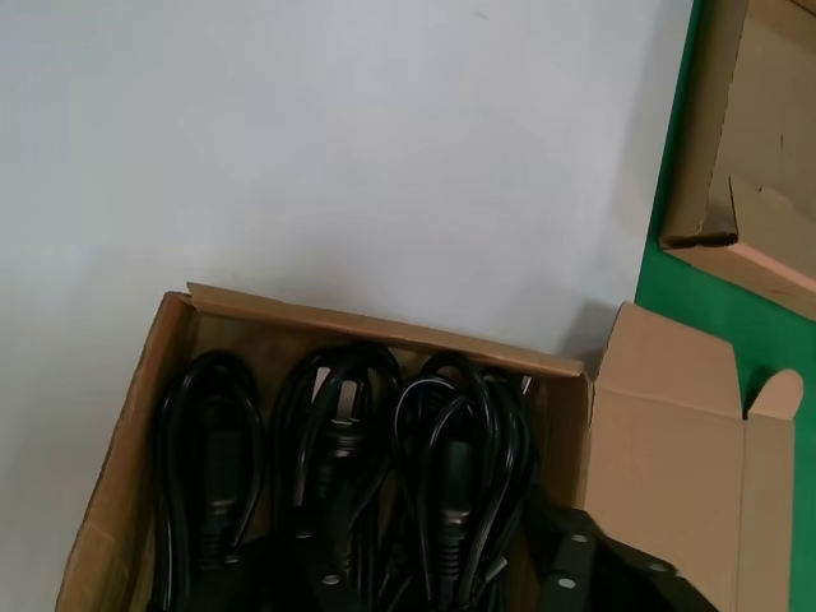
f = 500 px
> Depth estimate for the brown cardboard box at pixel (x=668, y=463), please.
284 millimeters
